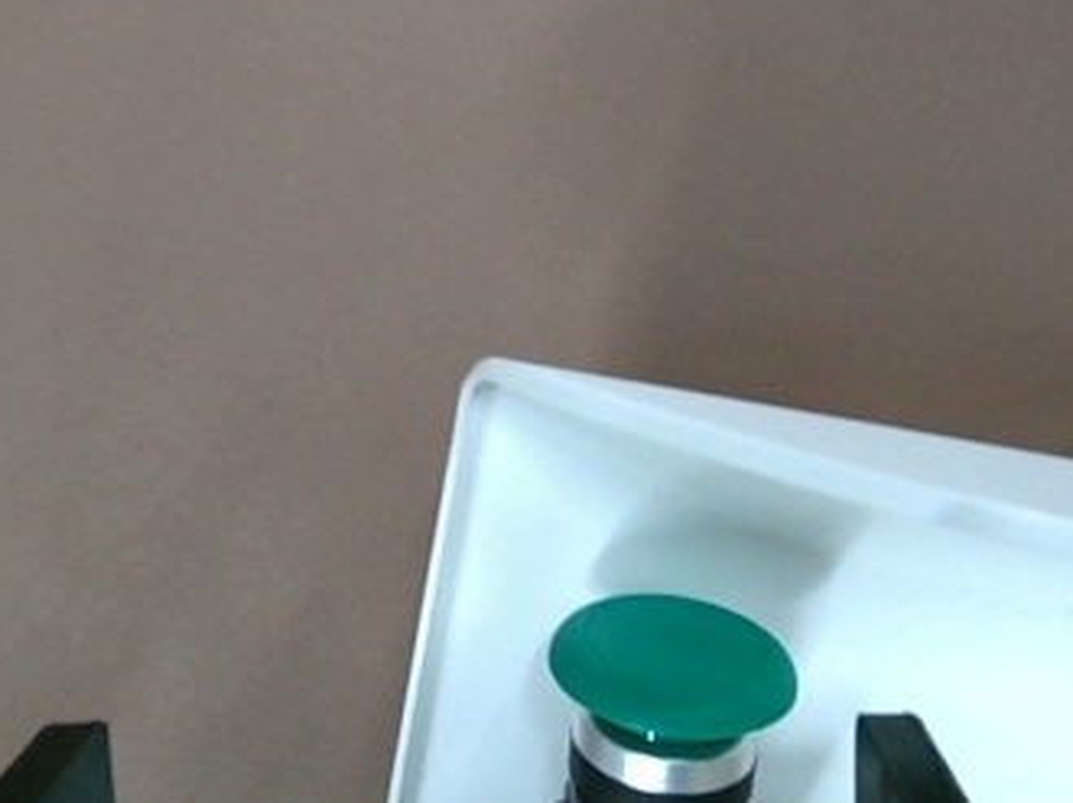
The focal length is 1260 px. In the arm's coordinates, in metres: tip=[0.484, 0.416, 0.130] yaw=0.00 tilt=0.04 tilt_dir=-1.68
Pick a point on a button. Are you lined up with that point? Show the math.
Button: pixel (668, 791)
Where the gripper would land: (502, 578)
Gap right in the picture ≈ 0.026 m
Gap up in the picture ≈ -0.019 m
Picture right, in the arm's axes = (cos(yaw), sin(yaw)) = (cos(0.00), sin(0.00)) = (1.000, 0.000)
Picture up, in the arm's axes = (-sin(yaw), cos(yaw)) = (0.000, 1.000)
Move = gap right · picture right + gap up · picture up = 0.026 · (1.000, 0.000) + (-0.019) · (0.000, 1.000) = (0.026, -0.019) m
Target = tip + move = (0.484, 0.416) + (0.026, -0.019) = (0.510, 0.397) m
Length of the move = √(0.026² + (-0.019)²) = 0.032 m
Lined up (within 0.02 m)? 0.032 ≥ 0.02, so no
